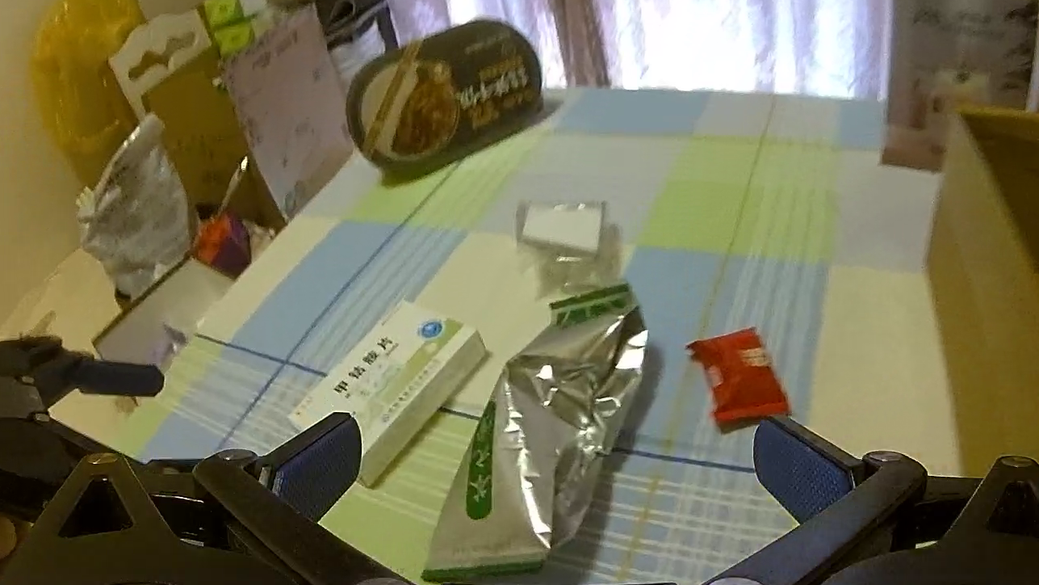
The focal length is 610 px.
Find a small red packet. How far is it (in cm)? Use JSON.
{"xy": [742, 374], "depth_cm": 32.7}
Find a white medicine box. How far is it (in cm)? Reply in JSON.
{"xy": [391, 382], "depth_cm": 36.0}
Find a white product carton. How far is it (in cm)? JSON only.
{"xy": [956, 55], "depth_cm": 38.6}
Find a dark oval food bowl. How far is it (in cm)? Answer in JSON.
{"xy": [443, 99], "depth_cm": 58.0}
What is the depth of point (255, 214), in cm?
115.8
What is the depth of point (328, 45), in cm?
135.7
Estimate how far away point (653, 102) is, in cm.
63.9
